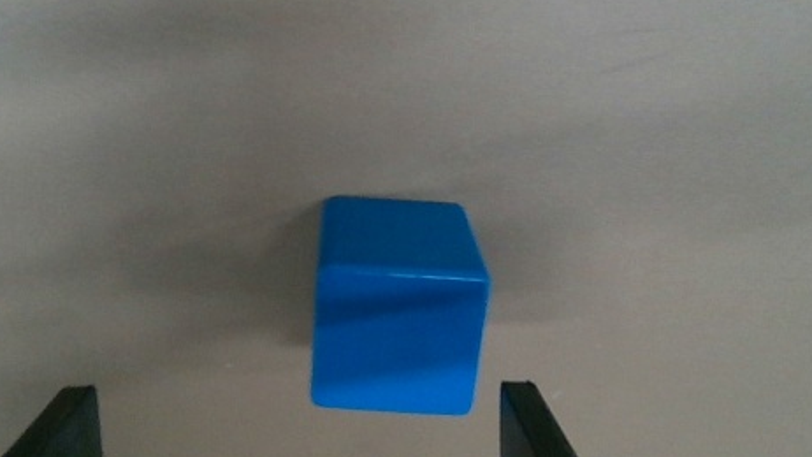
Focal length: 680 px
What's the overall length of the blue block? In cm, please.
Answer:
About 6.7 centimeters.
Grasp planning: width of the blue block? In cm, please.
Answer:
About 4.7 centimeters.
